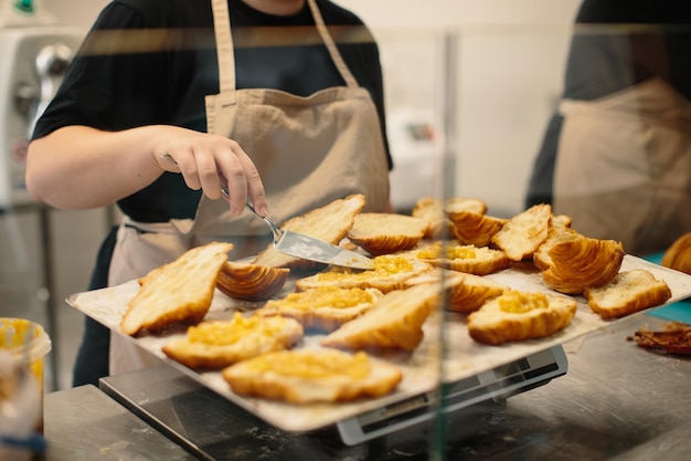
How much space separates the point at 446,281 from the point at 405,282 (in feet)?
0.71

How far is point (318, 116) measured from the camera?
1.41 m

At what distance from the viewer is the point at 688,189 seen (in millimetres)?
2152

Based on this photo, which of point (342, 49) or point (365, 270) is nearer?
point (365, 270)

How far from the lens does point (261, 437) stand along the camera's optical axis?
104 cm

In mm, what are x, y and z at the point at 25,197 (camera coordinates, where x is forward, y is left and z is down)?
(1017, 387, -40)

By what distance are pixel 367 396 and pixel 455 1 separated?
1.65 m

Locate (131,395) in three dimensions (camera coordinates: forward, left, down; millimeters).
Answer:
(1172, 298, 230)

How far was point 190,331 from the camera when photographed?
90cm

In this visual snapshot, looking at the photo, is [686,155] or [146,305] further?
[686,155]

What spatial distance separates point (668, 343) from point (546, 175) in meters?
0.92

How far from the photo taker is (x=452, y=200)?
873 mm

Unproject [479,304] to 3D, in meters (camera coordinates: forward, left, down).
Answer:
(1.00, -0.16, 0.09)

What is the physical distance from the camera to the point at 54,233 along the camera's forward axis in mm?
2912

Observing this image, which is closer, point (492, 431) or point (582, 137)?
point (492, 431)

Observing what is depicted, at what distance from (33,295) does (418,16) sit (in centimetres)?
143

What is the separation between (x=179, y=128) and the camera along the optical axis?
44.6 inches

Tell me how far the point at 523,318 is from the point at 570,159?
57.1 inches

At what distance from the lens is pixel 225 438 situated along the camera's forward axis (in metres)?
1.04

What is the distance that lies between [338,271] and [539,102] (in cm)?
118

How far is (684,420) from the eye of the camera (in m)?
1.11

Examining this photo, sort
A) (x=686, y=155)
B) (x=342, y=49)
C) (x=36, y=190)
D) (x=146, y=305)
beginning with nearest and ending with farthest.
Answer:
(x=146, y=305)
(x=36, y=190)
(x=342, y=49)
(x=686, y=155)

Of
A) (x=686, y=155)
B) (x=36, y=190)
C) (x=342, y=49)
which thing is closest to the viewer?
(x=36, y=190)
